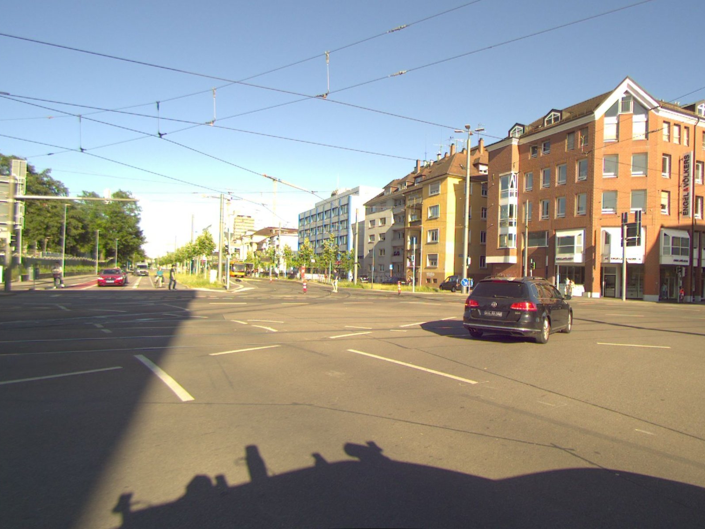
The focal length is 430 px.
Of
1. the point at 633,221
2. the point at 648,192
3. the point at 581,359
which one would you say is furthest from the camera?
the point at 648,192

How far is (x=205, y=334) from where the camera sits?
933cm

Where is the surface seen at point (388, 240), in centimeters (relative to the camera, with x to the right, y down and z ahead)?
(651, -412, 7730)

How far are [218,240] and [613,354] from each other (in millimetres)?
38549

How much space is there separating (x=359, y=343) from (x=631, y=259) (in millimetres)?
38918

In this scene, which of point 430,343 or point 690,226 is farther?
point 690,226

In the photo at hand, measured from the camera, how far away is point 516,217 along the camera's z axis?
48.4m

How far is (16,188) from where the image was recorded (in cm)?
2555

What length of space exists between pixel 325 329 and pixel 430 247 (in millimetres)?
52166

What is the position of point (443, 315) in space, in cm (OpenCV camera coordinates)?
(320, 171, 1493)

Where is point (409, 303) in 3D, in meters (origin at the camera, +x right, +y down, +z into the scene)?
(2.58, 1.71, 19.39)

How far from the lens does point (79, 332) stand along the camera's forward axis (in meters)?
9.29

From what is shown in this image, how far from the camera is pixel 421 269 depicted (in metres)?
62.8

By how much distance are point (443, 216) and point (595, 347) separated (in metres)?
50.9

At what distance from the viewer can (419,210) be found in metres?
68.6

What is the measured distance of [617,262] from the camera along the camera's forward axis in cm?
4172

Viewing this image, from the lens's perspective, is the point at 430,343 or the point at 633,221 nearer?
the point at 430,343

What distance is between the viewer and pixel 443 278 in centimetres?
5808

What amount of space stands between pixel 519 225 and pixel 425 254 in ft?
54.5

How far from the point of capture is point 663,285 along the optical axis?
4372 cm

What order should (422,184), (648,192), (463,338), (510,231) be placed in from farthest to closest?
(422,184) > (510,231) > (648,192) > (463,338)

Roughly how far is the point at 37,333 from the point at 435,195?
55.5 meters

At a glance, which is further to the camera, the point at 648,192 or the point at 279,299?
the point at 648,192
